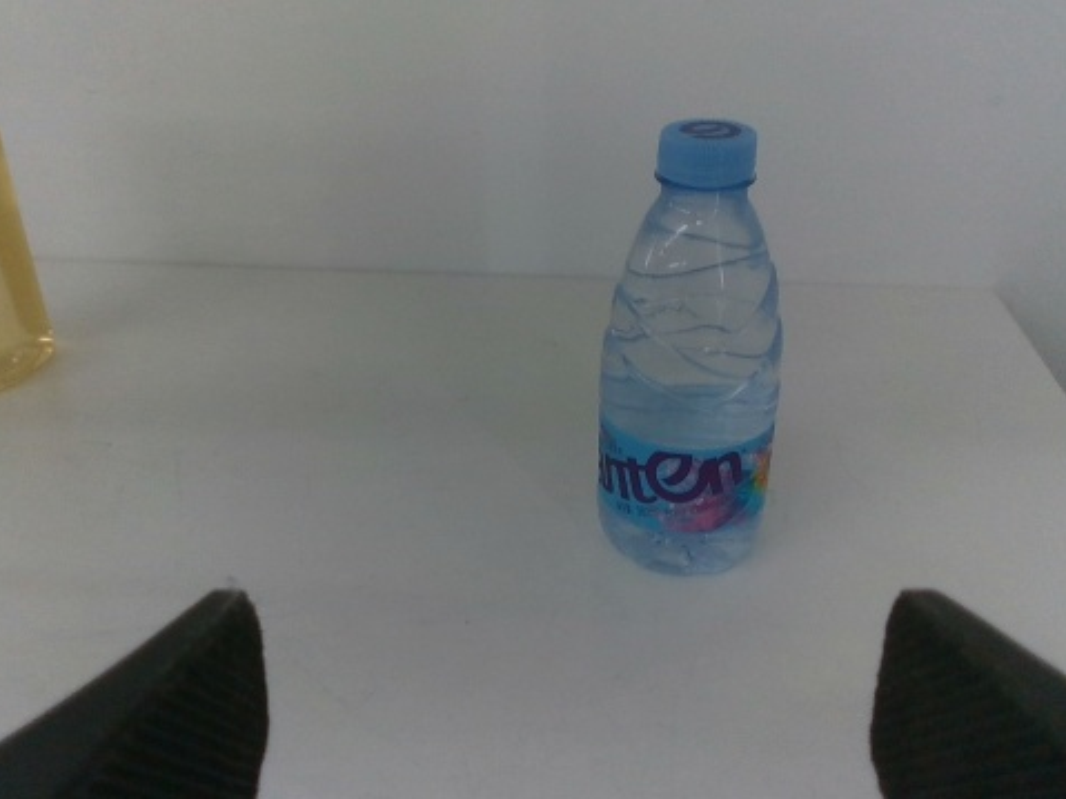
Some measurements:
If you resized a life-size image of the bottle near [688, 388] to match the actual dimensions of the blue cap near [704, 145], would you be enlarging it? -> no
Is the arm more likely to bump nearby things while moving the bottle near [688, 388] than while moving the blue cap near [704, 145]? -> yes
